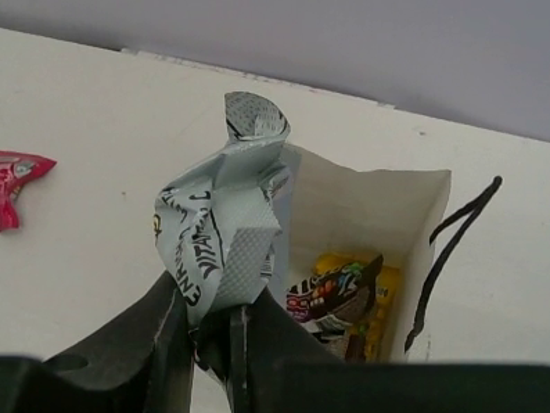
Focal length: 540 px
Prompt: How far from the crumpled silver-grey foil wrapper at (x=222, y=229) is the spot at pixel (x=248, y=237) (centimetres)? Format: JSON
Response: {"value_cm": 0.6}

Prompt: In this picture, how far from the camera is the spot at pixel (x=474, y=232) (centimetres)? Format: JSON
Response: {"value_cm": 50.4}

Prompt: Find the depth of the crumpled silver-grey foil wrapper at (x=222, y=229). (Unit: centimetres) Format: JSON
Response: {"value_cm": 11.2}

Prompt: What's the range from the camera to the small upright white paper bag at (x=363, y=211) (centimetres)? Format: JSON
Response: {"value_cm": 33.5}

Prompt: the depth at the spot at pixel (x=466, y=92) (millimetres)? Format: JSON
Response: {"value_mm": 524}

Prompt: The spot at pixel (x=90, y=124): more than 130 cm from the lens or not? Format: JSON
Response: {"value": false}

